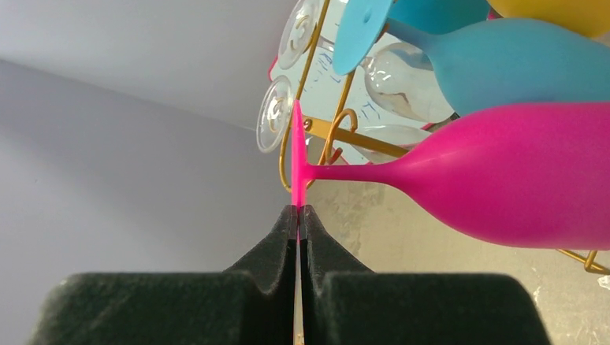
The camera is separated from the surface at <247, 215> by 1012 mm.
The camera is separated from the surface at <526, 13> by 231 mm.
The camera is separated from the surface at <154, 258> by 869 mm.
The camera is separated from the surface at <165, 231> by 900 mm.
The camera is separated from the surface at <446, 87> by 228 mm.
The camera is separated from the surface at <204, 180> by 987 mm.
